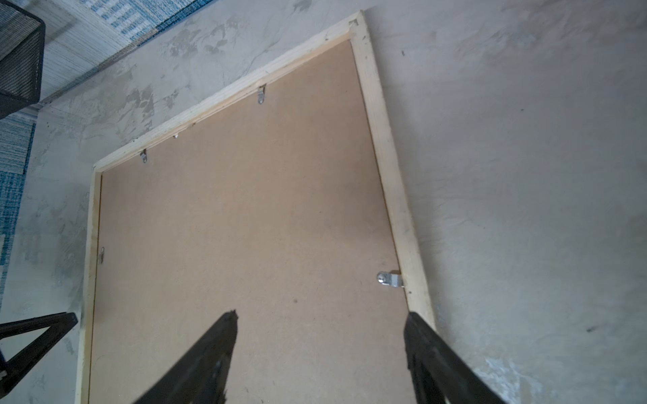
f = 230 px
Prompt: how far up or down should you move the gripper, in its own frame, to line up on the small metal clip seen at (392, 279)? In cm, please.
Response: 3.5 cm down

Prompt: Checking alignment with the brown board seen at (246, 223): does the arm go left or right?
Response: left

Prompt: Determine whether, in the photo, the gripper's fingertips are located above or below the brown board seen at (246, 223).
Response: below

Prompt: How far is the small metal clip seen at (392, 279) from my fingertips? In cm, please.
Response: 8.9 cm

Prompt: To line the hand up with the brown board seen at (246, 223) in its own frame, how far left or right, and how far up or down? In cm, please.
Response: 7.2 cm left / 3.7 cm down

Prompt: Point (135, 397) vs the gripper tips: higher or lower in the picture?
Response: lower

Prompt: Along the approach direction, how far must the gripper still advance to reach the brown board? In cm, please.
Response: 13.4 cm

